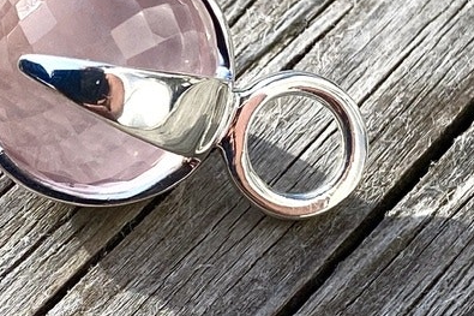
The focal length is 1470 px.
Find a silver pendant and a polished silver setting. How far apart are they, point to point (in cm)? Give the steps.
Silver pendant: at (132, 84), depth ≈ 8.1 cm
Polished silver setting: at (191, 112), depth ≈ 8.5 cm
Gap across the image ≈ 0.4 cm
Depth gap = 8.5 - 8.1 = 0.4 cm
Total distance = √(gap across the image² + depth gap²) = √(0.4² + 0.4²) = 0.6 cm
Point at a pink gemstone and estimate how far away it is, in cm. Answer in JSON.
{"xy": [95, 30], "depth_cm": 8.5}
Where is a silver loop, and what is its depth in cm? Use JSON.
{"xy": [348, 144], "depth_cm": 9.1}
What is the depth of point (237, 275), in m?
0.093
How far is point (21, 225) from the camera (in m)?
0.094
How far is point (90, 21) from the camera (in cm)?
8.5
